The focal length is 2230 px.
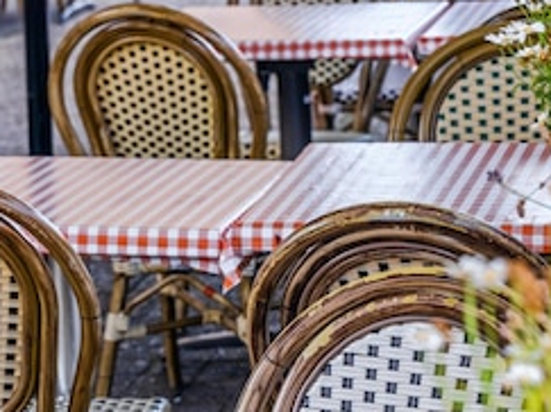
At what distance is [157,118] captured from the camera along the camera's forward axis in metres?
4.86

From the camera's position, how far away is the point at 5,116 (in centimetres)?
860

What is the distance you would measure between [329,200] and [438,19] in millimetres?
2013

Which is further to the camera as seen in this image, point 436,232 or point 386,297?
point 436,232

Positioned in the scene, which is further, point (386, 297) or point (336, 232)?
point (336, 232)

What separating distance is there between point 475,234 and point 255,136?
2.11 m

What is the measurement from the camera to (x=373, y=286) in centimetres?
248

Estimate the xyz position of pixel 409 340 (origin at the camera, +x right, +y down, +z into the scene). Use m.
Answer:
(0.15, 0.15, 2.48)

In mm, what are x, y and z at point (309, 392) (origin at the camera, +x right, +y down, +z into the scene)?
(38, 210, 2495)

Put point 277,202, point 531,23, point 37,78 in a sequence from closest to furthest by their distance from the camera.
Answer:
point 531,23, point 277,202, point 37,78

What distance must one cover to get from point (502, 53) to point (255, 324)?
1.48 m

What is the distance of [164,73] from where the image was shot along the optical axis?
4823 mm

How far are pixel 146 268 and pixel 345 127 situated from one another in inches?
78.5

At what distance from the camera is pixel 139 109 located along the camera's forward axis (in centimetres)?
487

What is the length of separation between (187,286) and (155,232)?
1414 millimetres

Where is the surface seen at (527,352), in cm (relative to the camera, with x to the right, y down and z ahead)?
(16, 9, 140)

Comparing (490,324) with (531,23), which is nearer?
(490,324)

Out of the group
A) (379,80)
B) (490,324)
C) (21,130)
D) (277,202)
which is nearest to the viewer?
(490,324)

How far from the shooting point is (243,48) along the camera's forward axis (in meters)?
5.41

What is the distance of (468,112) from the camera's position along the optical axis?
452cm

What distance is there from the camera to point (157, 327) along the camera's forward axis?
16.2 ft

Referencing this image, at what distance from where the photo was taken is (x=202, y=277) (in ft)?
19.5

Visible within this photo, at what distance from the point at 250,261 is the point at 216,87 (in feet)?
3.13
